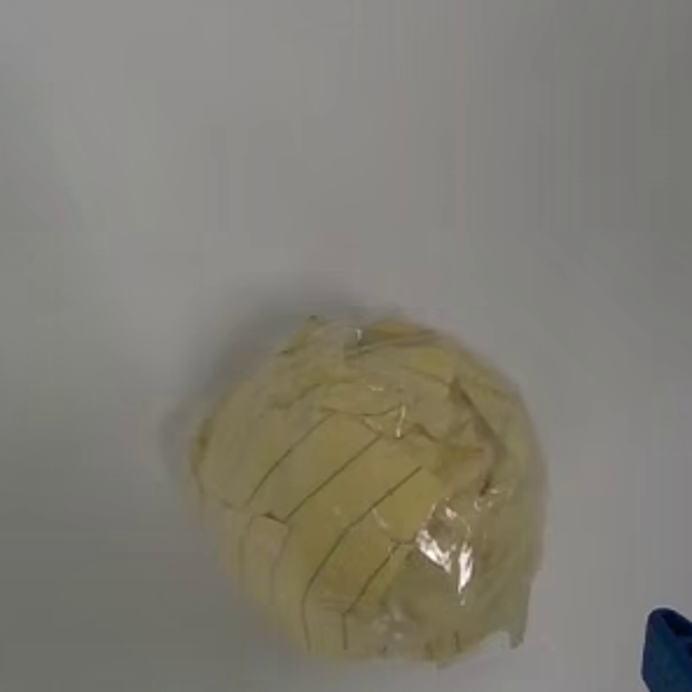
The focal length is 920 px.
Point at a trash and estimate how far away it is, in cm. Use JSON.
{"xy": [372, 487], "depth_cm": 14.7}
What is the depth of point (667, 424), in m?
0.218
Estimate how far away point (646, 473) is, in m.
0.216
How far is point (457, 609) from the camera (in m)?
0.152
